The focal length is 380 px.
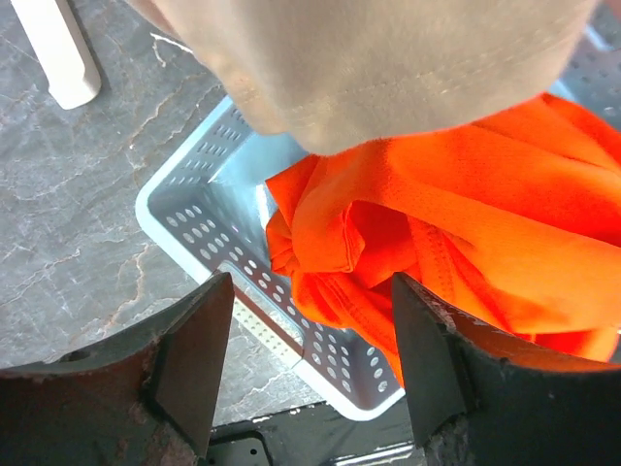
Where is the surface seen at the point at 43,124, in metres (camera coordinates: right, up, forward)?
(-0.219, 0.086, 0.299)

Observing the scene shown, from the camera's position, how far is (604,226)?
0.505 feet

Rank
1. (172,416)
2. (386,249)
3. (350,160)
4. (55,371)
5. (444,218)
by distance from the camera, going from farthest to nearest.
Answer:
(386,249), (350,160), (444,218), (172,416), (55,371)

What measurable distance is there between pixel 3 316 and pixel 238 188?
238 millimetres

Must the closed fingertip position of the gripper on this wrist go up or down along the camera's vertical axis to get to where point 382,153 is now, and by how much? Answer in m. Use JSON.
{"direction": "up", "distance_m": 0.049}

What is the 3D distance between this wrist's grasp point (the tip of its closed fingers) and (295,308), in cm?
14.7

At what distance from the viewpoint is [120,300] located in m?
0.32

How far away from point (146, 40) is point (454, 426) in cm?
32.4

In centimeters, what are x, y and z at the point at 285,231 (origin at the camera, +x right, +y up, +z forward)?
(-2.2, 0.1, 27.7)

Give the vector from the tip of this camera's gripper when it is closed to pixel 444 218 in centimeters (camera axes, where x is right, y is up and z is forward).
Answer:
(4.8, 2.4, -1.5)

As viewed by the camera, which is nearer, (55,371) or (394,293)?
(55,371)

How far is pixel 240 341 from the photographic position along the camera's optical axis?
1.078ft

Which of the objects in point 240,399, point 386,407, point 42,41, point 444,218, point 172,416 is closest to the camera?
point 172,416

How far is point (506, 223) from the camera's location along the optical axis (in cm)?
13.7

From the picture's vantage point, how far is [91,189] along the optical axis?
30.8 cm

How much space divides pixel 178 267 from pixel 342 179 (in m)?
0.21

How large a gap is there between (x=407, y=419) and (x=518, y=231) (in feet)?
0.86

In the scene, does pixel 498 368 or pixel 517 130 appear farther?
pixel 517 130

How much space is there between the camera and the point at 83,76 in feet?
0.90

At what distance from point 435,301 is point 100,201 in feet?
0.97

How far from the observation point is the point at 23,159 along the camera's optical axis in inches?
11.96

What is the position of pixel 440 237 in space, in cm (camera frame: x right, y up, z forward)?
(5.5, -0.2, 16.8)

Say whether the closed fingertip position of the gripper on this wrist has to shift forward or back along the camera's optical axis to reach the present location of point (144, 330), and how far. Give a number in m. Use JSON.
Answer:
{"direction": "back", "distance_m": 0.058}

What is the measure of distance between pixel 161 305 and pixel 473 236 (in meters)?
0.27

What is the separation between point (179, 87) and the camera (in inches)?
11.58

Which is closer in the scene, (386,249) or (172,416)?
(172,416)

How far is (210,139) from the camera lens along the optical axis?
235mm
